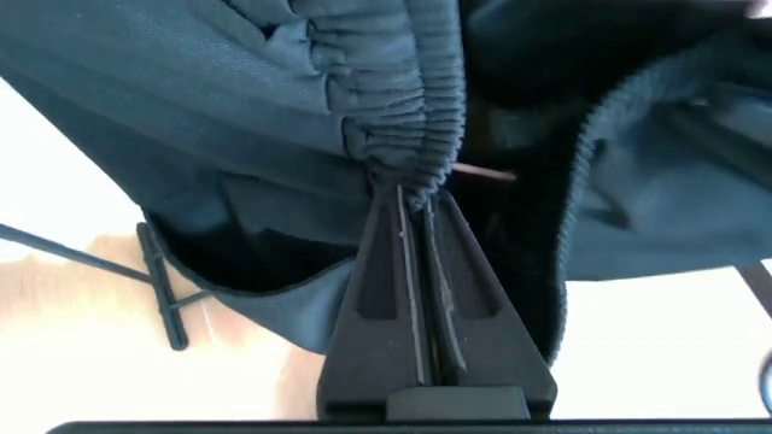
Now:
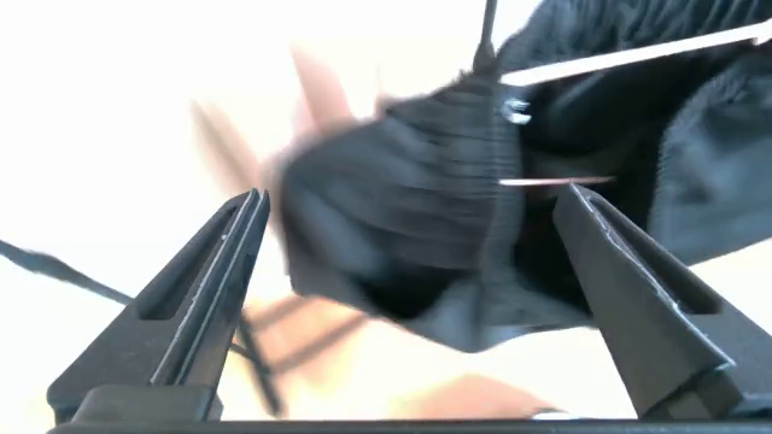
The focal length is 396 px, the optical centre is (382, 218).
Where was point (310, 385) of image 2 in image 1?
[219, 321]
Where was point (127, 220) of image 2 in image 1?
out of view
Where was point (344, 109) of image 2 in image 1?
hidden
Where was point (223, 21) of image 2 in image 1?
out of view
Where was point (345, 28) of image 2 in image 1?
out of view
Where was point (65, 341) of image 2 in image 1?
out of view
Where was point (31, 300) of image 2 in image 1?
out of view
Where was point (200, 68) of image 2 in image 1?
out of view
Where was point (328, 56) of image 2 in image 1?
out of view
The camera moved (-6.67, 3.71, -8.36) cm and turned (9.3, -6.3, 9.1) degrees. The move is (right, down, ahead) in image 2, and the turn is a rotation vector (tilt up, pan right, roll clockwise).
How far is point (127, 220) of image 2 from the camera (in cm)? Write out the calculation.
Same point in image 1: out of view, so can't triangulate
Estimated depth ≈ 87.3 cm
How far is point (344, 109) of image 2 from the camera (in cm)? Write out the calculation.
Same point in image 1: hidden, so can't triangulate
Estimated depth ≈ 96.6 cm
